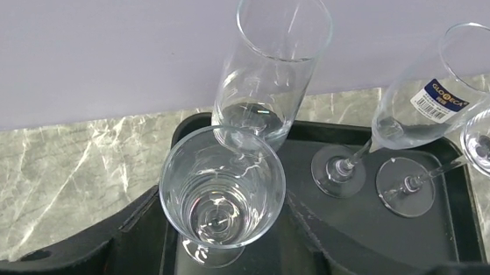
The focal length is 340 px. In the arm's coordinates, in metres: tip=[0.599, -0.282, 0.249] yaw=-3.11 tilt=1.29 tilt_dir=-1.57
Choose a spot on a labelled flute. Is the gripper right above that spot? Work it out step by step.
Labelled flute: pixel (436, 91)
Where the gripper would land: (202, 257)
Offset right in the picture ≈ 0.127 m
Offset up in the picture ≈ 0.076 m
Picture right, in the arm's axes = (cos(yaw), sin(yaw)) = (cos(-3.11), sin(-3.11)) = (-1.000, -0.032)
Picture up, in the arm's axes = (-sin(yaw), cos(yaw)) = (0.032, -1.000)
Move = offset right × picture right + offset up × picture up = 0.127 × (-1.000, -0.032) + 0.076 × (0.032, -1.000) = (-0.125, -0.080) m
New position = tip + move = (0.599, -0.282) + (-0.125, -0.080) = (0.474, -0.362) m
Distance to move = √((-0.125)² + (-0.080)²) = 0.148 m
Lined up (within 0.02 m)? 0.148 ≥ 0.02, so no
